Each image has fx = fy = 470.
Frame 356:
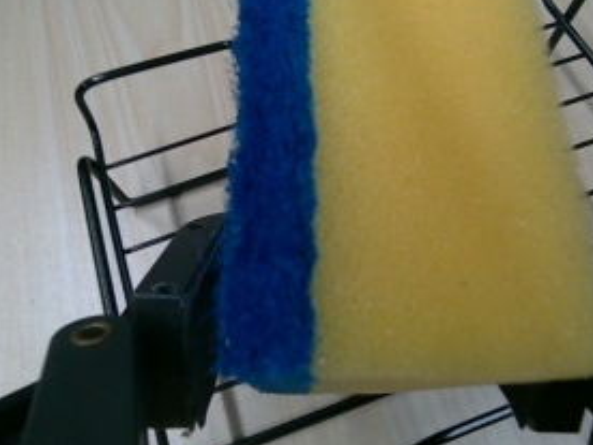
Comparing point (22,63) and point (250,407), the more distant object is point (22,63).
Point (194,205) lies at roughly twenty centimetres from the camera.
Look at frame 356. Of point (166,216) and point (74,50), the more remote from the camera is point (74,50).
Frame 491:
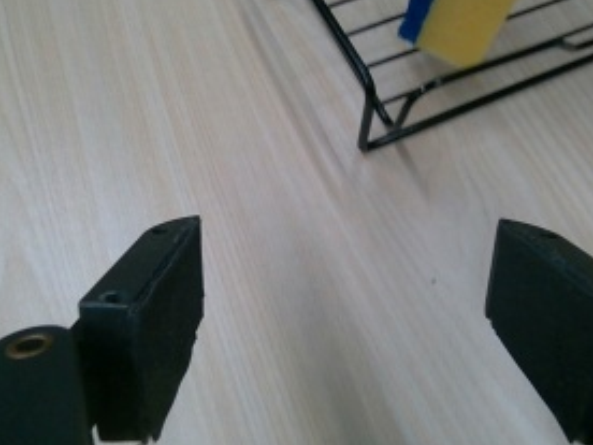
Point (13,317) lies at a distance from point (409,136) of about eighteen centimetres.
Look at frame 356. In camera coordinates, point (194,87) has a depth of twenty-three centimetres.
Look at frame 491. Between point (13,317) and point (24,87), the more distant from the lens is point (24,87).
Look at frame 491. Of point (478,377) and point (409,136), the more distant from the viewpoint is point (409,136).
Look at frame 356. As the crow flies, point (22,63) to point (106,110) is six centimetres.
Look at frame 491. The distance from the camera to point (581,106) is twenty-two centimetres.
